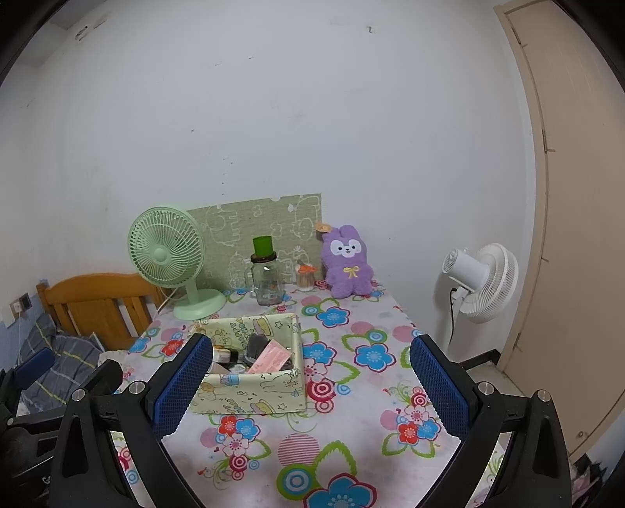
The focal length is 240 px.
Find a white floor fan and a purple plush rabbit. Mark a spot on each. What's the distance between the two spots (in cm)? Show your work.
White floor fan: at (483, 281), depth ≈ 65.4 cm
Purple plush rabbit: at (348, 263), depth ≈ 67.1 cm
Gap across the image ≈ 47.4 cm
Depth gap = 67.1 - 65.4 = 1.7 cm
Straight-line distance = √(gap across the image² + depth gap²) = √(47.4² + 1.7²) = 47.4 cm
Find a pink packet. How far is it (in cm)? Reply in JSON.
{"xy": [270, 358], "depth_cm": 36.1}
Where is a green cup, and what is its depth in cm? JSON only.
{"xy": [263, 246], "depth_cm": 62.5}
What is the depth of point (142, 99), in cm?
52.0
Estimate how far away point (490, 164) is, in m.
0.72
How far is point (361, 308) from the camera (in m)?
0.61
